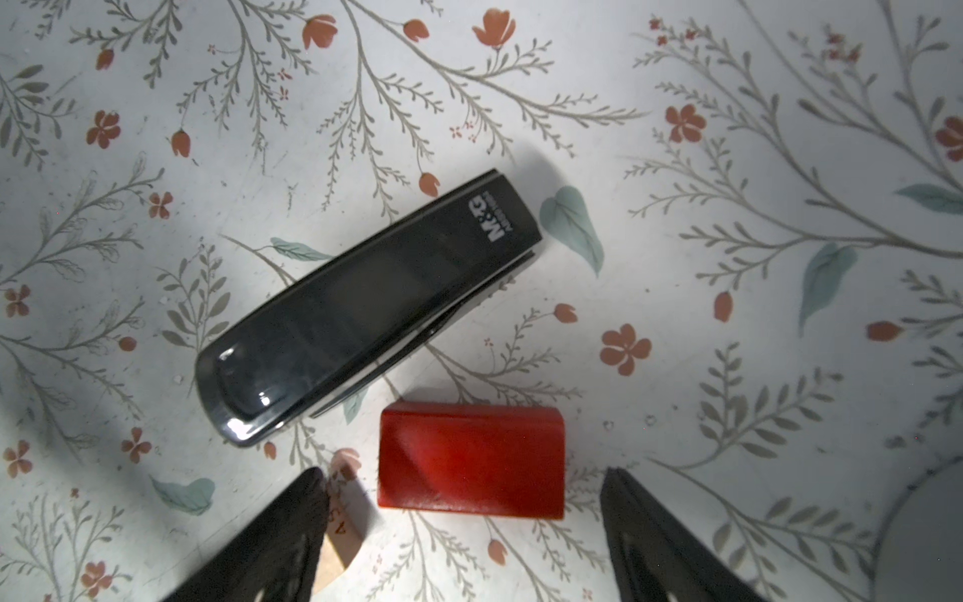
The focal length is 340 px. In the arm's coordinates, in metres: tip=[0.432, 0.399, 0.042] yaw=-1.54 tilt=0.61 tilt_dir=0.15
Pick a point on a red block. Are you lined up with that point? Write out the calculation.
Red block: at (471, 461)
Going straight down, the gripper lands at: (471, 473)
Error right in the image ≈ 0.000 m
Error up in the image ≈ 0.003 m
Image right, in the arm's axes = (cos(yaw), sin(yaw)) = (cos(-1.54), sin(-1.54)) = (0.031, -1.000)
Image up, in the arm's axes = (-sin(yaw), cos(yaw)) = (1.000, 0.031)
Move = error right × image right + error up × image up = 0.000 × (0.031, -1.000) + 0.003 × (1.000, 0.031) = (0.003, 0.000) m
Target = tip + move = (0.432, 0.399) + (0.003, 0.000) = (0.435, 0.399) m
Distance to move = √(0.003² + 0.000²) = 0.003 m
Lined up (within 0.02 m)? 0.003 < 0.02, so yes
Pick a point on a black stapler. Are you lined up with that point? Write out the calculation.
Black stapler: at (364, 313)
Going straight down, the gripper lands at: (471, 473)
Error right in the image ≈ -0.026 m
Error up in the image ≈ 0.045 m
Image right, in the arm's axes = (cos(yaw), sin(yaw)) = (cos(-1.54), sin(-1.54)) = (0.031, -1.000)
Image up, in the arm's axes = (-sin(yaw), cos(yaw)) = (1.000, 0.031)
Move = error right × image right + error up × image up = -0.026 × (0.031, -1.000) + 0.045 × (1.000, 0.031) = (0.044, 0.027) m
Target = tip + move = (0.432, 0.399) + (0.044, 0.027) = (0.476, 0.426) m
Distance to move = √(0.044² + 0.027²) = 0.052 m
Lined up (within 0.02 m)? 0.052 ≥ 0.02, so no
